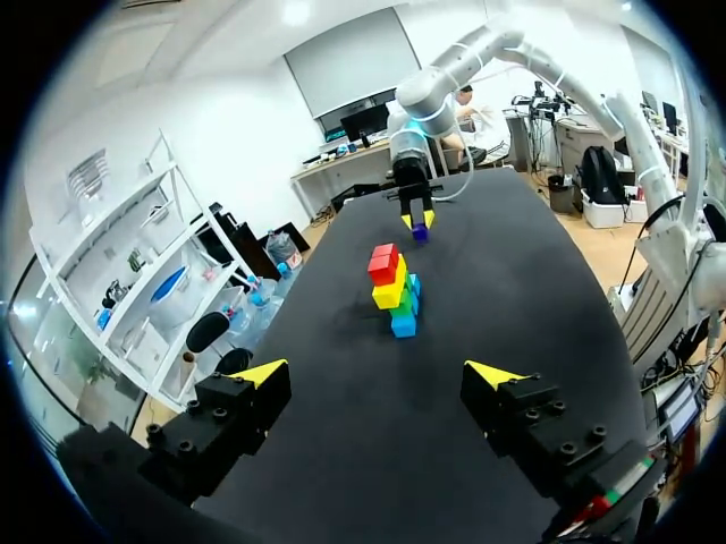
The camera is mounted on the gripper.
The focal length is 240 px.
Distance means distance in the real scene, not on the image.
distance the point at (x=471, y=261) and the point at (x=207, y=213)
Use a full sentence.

Measured point to point, the point at (x=471, y=261) and the point at (x=207, y=213) are 1.637 m apart.

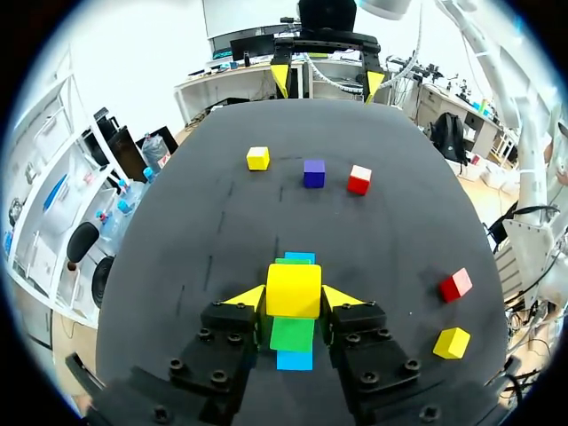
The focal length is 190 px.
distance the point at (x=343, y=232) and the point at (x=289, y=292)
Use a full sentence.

Measured point to point, the point at (x=343, y=232) and the point at (x=289, y=292) are 0.155 m apart.

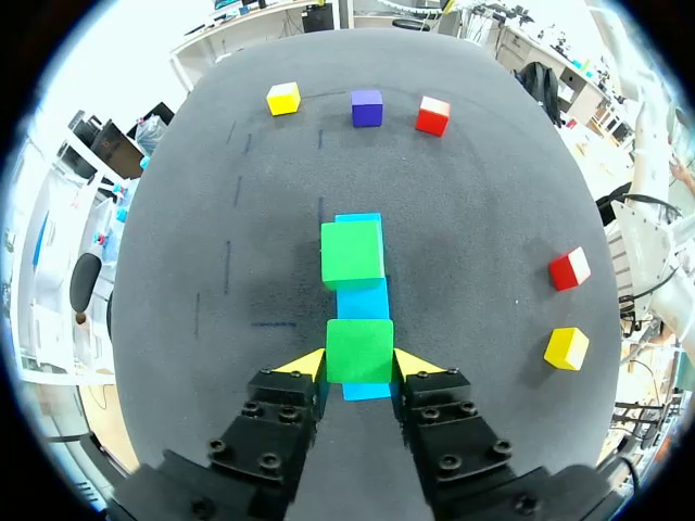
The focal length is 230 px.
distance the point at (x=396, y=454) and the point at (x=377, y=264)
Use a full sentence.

Measured point to point, the point at (x=396, y=454) and the point at (x=377, y=264) are 0.147 m apart.

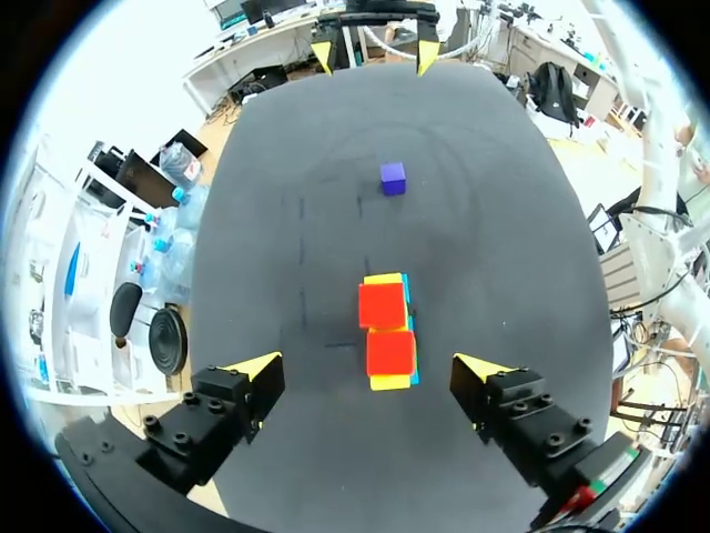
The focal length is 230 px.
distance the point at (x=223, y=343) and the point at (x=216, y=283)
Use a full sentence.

Measured point to point, the point at (x=223, y=343) and the point at (x=216, y=283) are 0.093 m apart.

